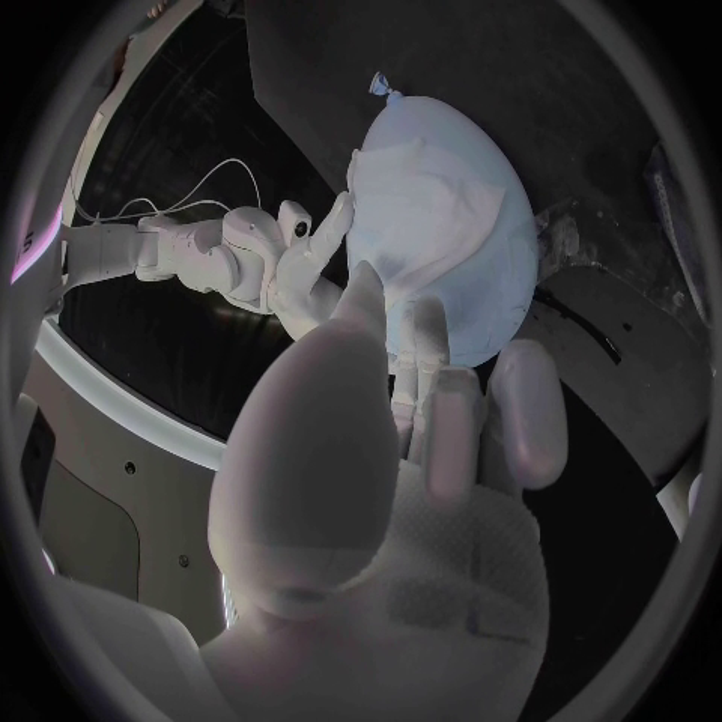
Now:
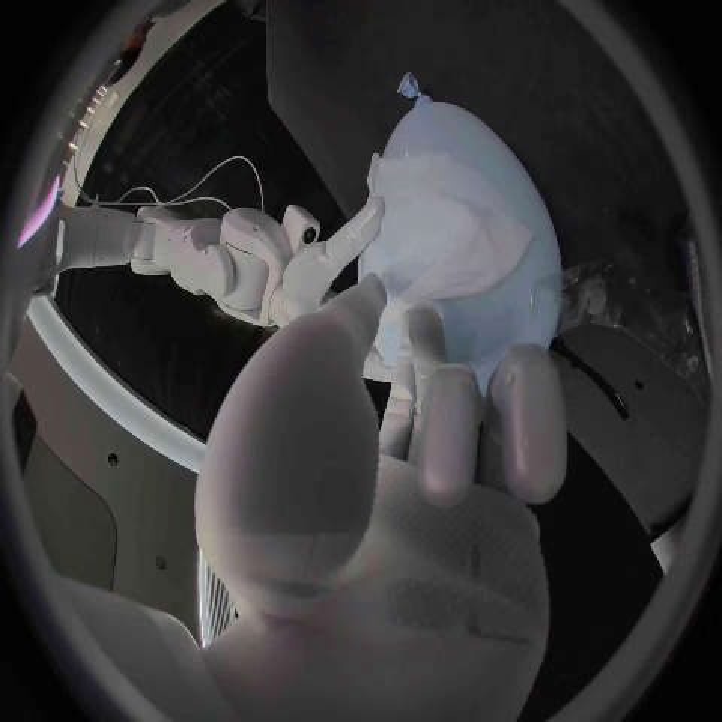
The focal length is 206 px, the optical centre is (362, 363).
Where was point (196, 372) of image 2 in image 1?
[205, 371]
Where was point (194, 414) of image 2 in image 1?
[206, 413]
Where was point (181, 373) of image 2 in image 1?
[190, 375]
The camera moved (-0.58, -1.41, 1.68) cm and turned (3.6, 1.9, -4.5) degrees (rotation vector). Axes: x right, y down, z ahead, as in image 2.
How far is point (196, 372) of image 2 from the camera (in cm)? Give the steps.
In image 1: (205, 371)
Lens distortion: too large to triangulate
Depth by eye: about 99.6 cm
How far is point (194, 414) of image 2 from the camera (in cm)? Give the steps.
In image 1: (206, 413)
Lens distortion: too large to triangulate
Depth by eye: about 112.8 cm
